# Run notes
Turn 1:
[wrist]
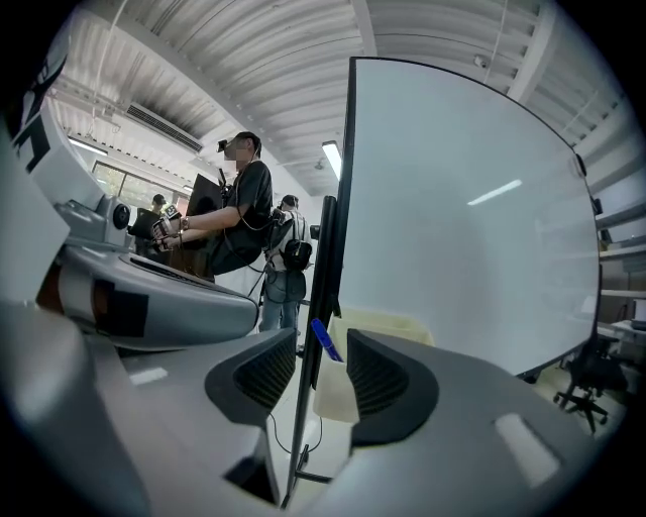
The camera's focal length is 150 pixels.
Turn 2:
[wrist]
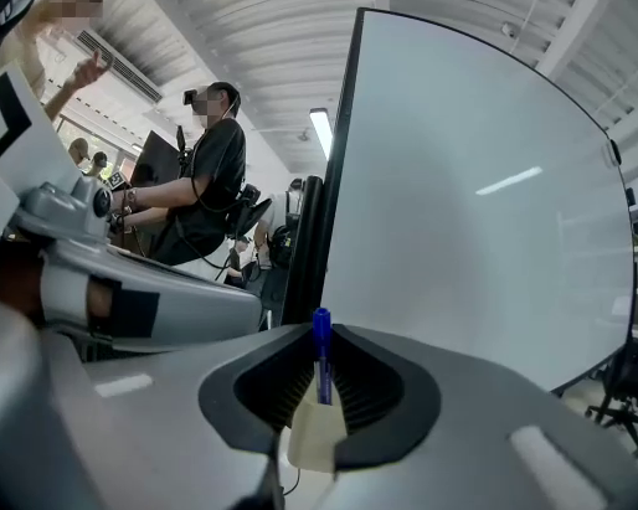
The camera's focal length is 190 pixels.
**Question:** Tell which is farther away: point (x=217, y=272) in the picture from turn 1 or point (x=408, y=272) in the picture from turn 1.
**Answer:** point (x=217, y=272) in the picture from turn 1

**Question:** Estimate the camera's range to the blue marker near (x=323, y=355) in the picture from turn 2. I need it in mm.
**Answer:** 106 mm

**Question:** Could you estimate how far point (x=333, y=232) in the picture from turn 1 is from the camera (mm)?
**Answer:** 230 mm

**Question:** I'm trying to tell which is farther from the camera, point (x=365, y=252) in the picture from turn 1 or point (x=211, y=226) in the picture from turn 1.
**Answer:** point (x=211, y=226) in the picture from turn 1

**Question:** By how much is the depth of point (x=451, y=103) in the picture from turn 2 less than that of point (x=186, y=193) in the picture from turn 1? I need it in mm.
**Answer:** 2781 mm

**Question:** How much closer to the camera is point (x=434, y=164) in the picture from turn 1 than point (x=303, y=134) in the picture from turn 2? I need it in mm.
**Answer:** 1875 mm

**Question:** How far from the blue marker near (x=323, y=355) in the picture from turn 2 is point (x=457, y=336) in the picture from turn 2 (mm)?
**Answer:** 204 mm

